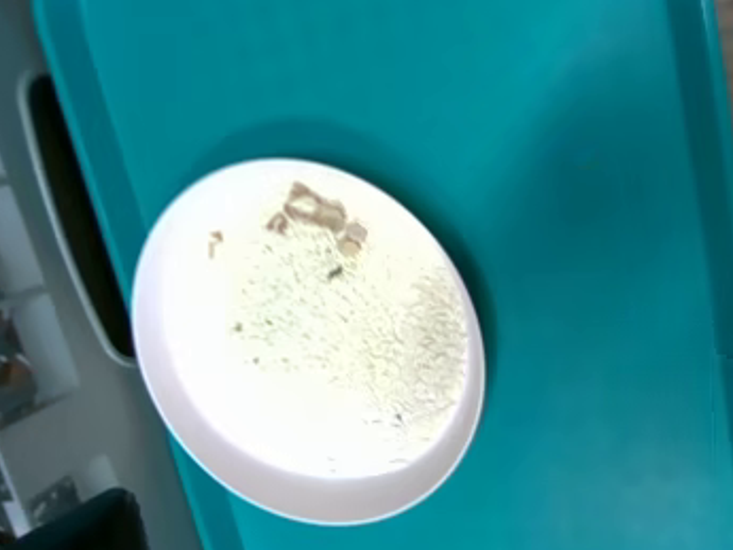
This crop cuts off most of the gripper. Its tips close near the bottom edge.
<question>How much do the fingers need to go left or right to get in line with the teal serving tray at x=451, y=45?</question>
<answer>0.4 centimeters left, approximately.</answer>
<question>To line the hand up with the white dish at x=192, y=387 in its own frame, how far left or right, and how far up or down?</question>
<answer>It's 14.4 centimeters left and 13.7 centimeters down.</answer>
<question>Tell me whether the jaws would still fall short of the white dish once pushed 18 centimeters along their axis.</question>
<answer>Yes</answer>
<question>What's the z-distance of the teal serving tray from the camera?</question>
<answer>It's roughly 30.0 centimeters from the lens.</answer>
